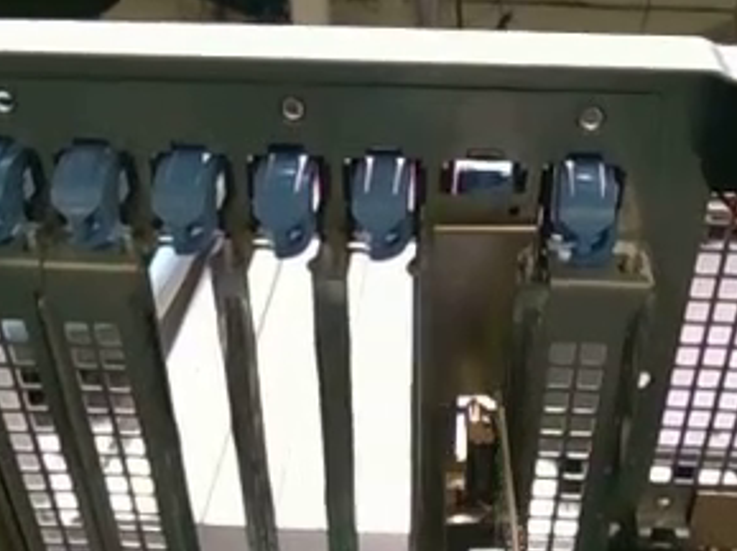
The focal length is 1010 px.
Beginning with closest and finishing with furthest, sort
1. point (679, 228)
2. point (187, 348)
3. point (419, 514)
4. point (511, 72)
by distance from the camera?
point (511, 72), point (679, 228), point (419, 514), point (187, 348)

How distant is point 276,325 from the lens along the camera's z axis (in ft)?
1.354

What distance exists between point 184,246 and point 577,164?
0.081 metres

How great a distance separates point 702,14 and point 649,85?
2.762m

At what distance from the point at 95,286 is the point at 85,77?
41 millimetres

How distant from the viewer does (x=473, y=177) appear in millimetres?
207

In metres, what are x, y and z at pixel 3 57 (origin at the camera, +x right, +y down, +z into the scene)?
(-0.067, -0.039, 0.193)

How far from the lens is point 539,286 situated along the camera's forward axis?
201 mm

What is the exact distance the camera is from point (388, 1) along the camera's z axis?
3057mm

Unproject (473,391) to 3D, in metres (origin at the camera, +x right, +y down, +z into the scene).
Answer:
(0.023, 0.025, 0.215)

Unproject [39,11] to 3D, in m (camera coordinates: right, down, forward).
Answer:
(-0.653, -0.518, 2.101)

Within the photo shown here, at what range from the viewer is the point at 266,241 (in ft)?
0.695

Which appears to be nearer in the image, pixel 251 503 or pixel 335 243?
pixel 335 243

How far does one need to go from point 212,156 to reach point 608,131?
0.079 m

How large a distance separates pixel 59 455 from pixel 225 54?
0.352 ft

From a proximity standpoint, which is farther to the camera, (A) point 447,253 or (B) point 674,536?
(B) point 674,536

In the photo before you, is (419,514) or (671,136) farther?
(419,514)

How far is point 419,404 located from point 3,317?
91 mm

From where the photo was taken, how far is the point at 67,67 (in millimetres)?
193

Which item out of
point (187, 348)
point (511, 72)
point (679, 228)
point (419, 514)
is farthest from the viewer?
point (187, 348)

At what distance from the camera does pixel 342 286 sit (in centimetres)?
20.7

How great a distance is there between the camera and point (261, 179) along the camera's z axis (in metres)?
0.206

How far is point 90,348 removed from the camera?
0.219 metres
